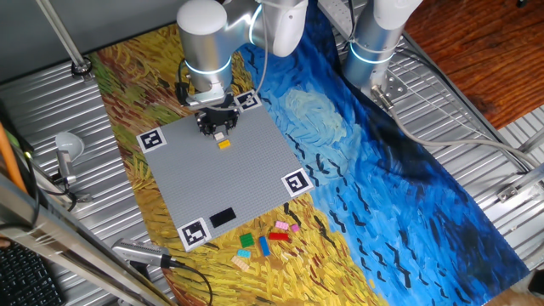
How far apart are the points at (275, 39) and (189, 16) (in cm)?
17.8
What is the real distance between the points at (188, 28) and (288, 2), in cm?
19.8
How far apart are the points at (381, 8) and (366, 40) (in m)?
0.125
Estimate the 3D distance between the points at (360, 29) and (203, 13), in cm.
47.7
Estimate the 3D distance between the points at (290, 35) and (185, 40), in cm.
20.8
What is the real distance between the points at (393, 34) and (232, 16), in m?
0.451
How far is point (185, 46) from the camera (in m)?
0.788
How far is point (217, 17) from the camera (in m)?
0.728
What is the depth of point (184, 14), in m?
0.717
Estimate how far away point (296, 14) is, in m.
0.773
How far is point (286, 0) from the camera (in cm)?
75.2
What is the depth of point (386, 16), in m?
0.934
